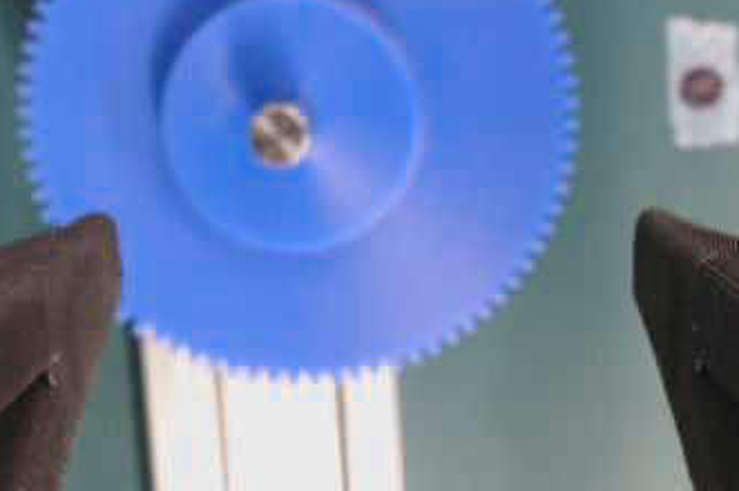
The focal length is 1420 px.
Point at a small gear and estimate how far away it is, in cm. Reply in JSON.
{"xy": [295, 70], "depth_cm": 30.3}
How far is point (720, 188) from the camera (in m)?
0.367
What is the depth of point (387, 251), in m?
0.316
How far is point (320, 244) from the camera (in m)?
0.309
